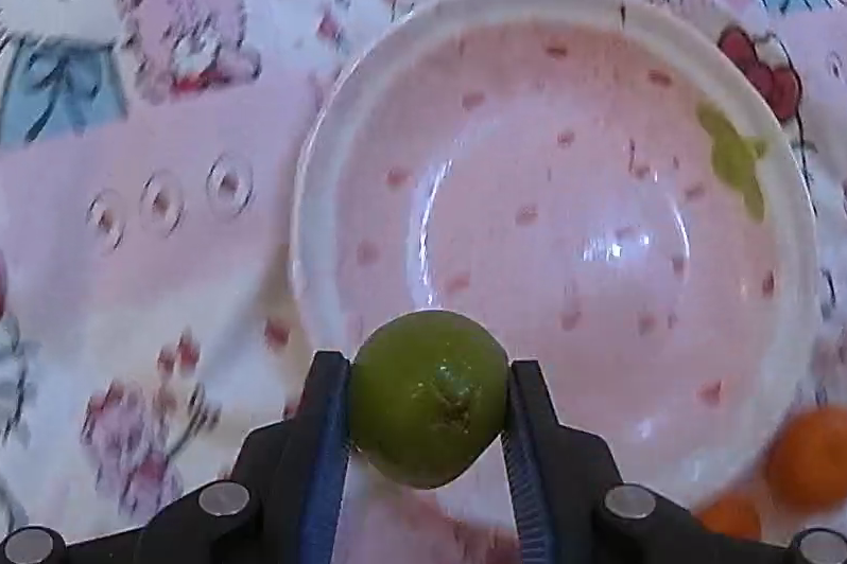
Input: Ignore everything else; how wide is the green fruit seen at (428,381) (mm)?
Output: My estimate is 28mm.
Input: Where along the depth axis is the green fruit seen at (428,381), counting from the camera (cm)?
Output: Roughly 10.8cm.
